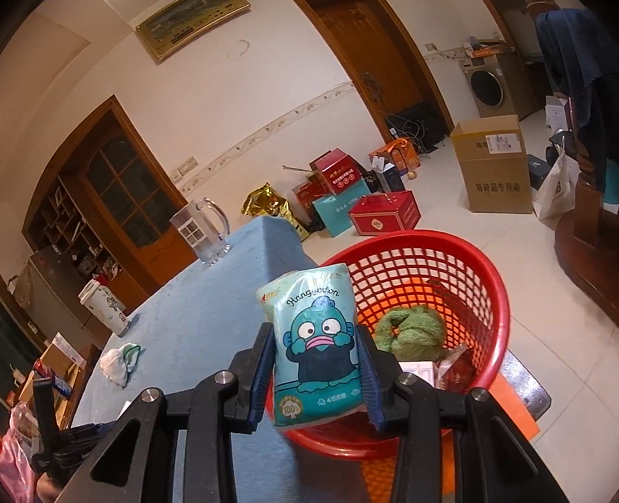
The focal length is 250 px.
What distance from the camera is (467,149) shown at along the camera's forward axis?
1.047 metres

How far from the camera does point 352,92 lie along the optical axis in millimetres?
2011

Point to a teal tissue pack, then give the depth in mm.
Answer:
(316, 350), 101 mm

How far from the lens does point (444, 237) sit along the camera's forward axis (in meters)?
0.203

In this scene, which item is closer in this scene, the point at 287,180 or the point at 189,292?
the point at 189,292

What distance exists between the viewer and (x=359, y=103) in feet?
6.786

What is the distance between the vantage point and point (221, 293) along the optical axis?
409mm

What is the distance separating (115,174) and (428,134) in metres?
3.406

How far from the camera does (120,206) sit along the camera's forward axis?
211.1 centimetres

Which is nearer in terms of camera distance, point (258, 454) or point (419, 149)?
point (258, 454)

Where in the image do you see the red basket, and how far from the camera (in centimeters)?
(471, 248), 17.3 centimeters

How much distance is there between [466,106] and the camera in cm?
226.8

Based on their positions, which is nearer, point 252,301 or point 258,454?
point 258,454

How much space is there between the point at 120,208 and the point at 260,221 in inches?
96.91

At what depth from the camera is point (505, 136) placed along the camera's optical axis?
2.761ft

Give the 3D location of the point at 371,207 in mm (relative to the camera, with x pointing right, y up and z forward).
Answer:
(400, 285, 1573)

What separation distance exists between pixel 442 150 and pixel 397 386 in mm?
2773

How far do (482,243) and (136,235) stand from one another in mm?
3036

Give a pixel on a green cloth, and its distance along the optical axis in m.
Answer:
(412, 330), 0.233 m

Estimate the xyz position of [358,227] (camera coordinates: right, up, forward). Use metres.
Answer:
(0.334, 0.164, 1.703)
